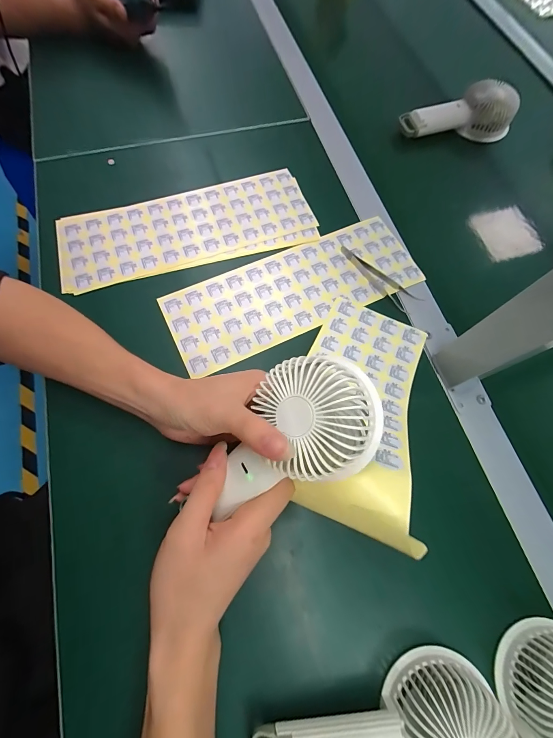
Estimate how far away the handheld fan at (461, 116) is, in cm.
46.6
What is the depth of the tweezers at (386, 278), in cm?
36.3
